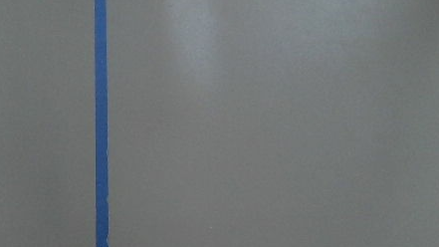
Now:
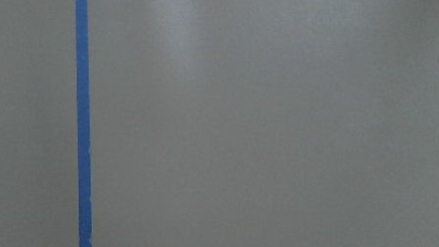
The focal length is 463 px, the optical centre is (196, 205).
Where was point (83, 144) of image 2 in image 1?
[101, 146]
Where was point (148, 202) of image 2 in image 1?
[165, 204]
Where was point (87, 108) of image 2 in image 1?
[105, 109]
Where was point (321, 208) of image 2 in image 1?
[331, 213]
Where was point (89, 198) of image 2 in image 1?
[106, 199]
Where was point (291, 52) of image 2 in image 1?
[304, 61]
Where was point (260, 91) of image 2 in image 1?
[274, 97]
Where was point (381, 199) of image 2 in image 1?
[389, 205]
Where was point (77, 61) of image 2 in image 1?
[95, 63]
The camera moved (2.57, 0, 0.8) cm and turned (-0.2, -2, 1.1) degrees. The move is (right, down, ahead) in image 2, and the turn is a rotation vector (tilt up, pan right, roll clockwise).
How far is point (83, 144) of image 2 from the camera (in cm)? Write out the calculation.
Match in image 1: (101, 146)
Lens distortion: small
Corrected for the turn = (101, 146) rotated by (0.2, 2, -1.1) degrees = (117, 146)
Shift in x = 117 − 83 = 34 px
Pixels from centre = 117 − 196 = -79 px
Depth = (focal length × move right − pixels from centre × move ahead) / shift = (463 × 2.57 − (-79) × 0.8) / 34 = (1189.91 − (-63.2)) / 34 = 1253.11 / 34 = 36.9 cm
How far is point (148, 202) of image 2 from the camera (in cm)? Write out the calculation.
Match in image 1: (165, 204)
Lens distortion: small
Corrected for the turn = (165, 204) rotated by (0.2, 2, -1.1) degrees = (181, 203)
Shift in x = 181 − 148 = 33 px
Pixels from centre = 181 − 196 = -15 px
Depth = (focal length × move right − pixels from centre × move ahead) / shift = (463 × 2.57 − (-15) × 0.8) / 33 = (1189.91 − (-12)) / 33 = 1201.91 / 33 = 36.4 cm
